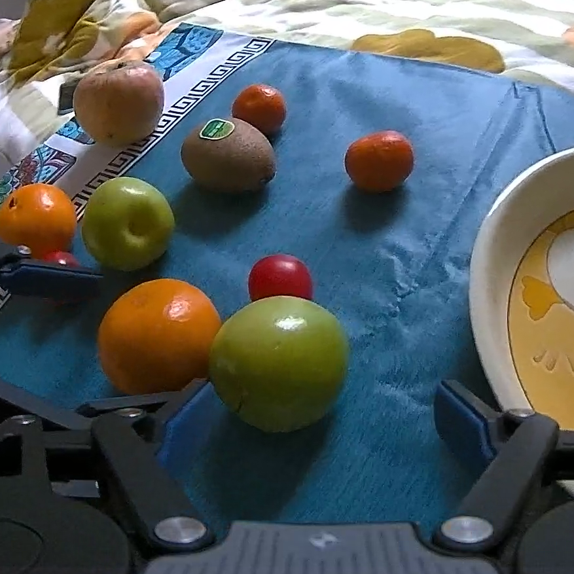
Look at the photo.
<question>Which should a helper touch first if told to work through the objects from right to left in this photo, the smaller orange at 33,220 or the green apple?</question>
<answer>the green apple</answer>
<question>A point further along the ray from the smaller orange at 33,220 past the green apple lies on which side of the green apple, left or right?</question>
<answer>right</answer>
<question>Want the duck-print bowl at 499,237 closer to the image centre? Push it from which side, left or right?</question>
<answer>right</answer>
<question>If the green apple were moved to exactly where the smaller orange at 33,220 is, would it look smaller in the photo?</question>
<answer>yes</answer>
